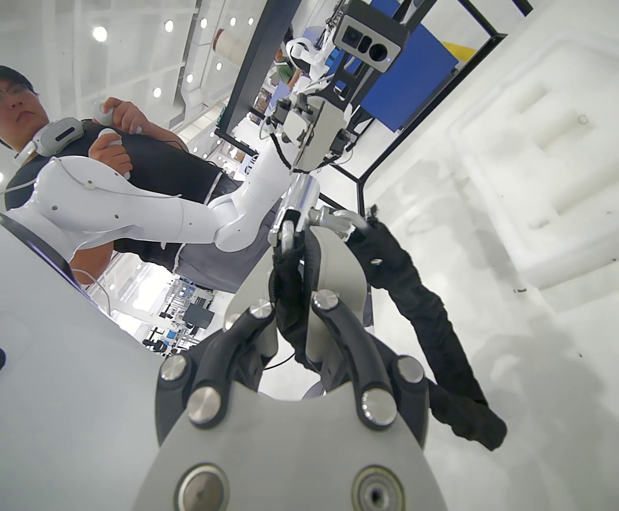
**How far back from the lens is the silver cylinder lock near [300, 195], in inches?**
5.0

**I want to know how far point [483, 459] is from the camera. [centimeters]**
19.4

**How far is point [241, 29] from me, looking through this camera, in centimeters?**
503.8

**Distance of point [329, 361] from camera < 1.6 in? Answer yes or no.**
No.

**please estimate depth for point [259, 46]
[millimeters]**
640

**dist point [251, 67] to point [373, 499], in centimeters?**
88.1

